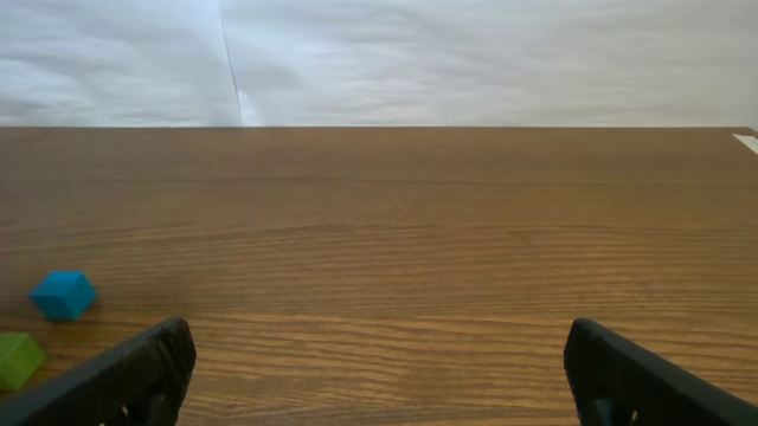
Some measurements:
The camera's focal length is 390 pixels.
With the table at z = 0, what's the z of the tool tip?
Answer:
0.160 m
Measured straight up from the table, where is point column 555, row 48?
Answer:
0.117 m
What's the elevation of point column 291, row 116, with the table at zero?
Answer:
0.015 m
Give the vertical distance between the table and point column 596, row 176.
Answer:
0.000 m
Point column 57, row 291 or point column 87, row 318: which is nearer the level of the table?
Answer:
point column 87, row 318
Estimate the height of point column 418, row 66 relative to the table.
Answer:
0.092 m
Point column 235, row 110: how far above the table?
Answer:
0.025 m
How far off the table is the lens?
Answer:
0.243 m
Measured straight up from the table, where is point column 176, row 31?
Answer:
0.141 m
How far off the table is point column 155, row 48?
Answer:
0.117 m
